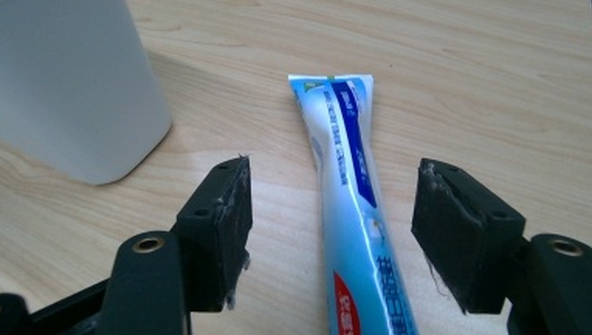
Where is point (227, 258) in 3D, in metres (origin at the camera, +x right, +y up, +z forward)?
(-0.016, -0.021, 0.079)

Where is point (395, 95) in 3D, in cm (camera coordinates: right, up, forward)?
(7.3, 5.3, 24.6)

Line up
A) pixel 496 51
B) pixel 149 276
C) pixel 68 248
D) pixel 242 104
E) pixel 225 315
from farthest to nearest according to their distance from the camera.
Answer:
pixel 496 51 → pixel 242 104 → pixel 68 248 → pixel 225 315 → pixel 149 276

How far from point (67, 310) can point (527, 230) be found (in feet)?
0.686

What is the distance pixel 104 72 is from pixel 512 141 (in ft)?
0.798

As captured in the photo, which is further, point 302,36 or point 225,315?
point 302,36

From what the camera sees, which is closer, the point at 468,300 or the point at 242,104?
the point at 468,300

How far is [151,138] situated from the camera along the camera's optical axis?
208 mm

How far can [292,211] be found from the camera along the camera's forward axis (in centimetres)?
19.1

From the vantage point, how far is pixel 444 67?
26.4cm

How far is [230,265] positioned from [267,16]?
0.280 meters

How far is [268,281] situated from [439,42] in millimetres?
243

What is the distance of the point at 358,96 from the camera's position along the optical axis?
0.206 metres

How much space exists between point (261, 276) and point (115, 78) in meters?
0.123

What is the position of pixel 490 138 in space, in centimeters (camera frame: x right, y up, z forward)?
(13.0, 1.9, 22.1)

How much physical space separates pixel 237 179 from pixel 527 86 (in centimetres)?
25.8

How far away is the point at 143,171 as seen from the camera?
208 millimetres

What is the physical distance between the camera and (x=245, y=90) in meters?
0.250

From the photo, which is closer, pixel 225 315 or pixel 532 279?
pixel 532 279

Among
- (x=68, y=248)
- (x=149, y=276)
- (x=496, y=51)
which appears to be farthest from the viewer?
(x=496, y=51)

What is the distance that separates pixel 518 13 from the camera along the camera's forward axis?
12.26 inches

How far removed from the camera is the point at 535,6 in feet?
1.040

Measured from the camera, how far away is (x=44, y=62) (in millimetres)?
137
